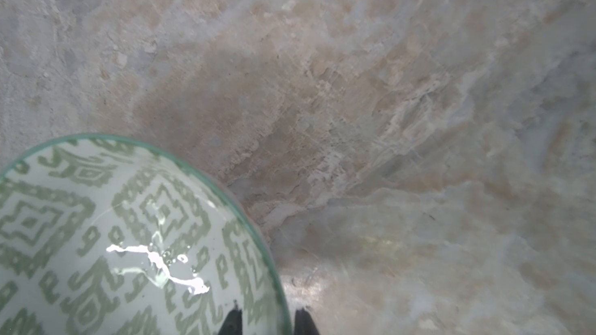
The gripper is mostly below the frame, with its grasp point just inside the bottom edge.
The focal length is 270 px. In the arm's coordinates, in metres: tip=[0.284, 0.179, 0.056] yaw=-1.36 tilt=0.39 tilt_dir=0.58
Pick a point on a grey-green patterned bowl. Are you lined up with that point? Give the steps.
Grey-green patterned bowl: pixel (114, 258)
Where the gripper would land: (278, 267)
Error right in the image: about -0.078 m
Error up in the image: about 0.007 m
Image right, in the arm's axes = (cos(yaw), sin(yaw)) = (cos(-1.36), sin(-1.36)) = (0.209, -0.978)
Image up, in the arm's axes = (-sin(yaw), cos(yaw)) = (0.978, 0.209)
Move = error right * image right + error up * image up = -0.078 * (0.209, -0.978) + 0.007 * (0.978, 0.209) = (-0.009, 0.078) m
New position = tip + move = (0.284, 0.179) + (-0.009, 0.078) = (0.275, 0.257) m
Distance to move = sqrt((-0.009)^2 + 0.078^2) = 0.079 m
Lined up (within 0.02 m)? 0.079 >= 0.02, so no
